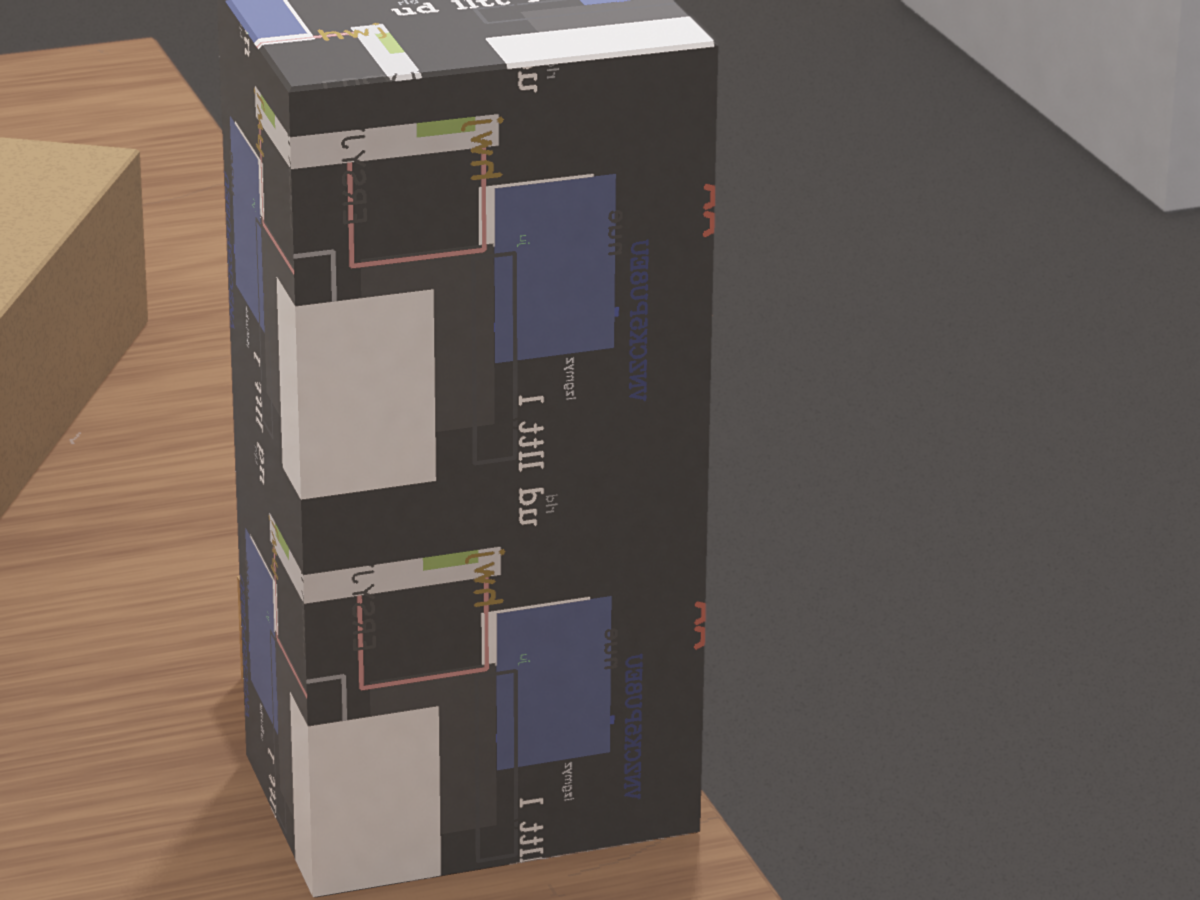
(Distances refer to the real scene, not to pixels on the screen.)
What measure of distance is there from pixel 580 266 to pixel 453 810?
0.396 feet

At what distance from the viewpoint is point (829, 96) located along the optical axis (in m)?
3.017

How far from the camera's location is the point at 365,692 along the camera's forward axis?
76.8 cm

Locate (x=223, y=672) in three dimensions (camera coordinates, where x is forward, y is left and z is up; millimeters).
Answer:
(869, 85, -50)

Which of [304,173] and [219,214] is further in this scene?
[219,214]

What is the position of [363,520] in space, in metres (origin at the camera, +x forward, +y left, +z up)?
(0.751, 0.046, -0.014)

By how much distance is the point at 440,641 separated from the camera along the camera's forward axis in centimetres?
76.8

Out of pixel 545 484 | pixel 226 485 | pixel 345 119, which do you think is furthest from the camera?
pixel 226 485

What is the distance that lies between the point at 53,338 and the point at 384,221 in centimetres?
25.4

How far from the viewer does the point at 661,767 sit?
798 mm

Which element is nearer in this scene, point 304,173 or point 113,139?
point 304,173

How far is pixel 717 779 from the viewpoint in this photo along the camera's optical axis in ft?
6.890

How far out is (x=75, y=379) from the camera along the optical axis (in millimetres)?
980

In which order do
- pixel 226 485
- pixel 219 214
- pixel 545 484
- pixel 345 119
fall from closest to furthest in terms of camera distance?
pixel 345 119 < pixel 545 484 < pixel 226 485 < pixel 219 214

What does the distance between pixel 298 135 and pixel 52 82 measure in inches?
19.75

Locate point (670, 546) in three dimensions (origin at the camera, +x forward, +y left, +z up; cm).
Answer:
(77.6, -1.4, -1.9)

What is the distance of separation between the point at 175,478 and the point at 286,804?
0.174m

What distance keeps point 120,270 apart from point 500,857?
0.888 ft

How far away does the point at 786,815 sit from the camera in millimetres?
2068

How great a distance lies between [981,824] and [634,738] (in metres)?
1.291

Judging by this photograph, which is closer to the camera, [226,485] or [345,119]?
[345,119]

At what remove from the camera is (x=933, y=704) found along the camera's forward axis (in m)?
2.174

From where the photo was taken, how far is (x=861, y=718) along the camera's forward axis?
2.160 metres
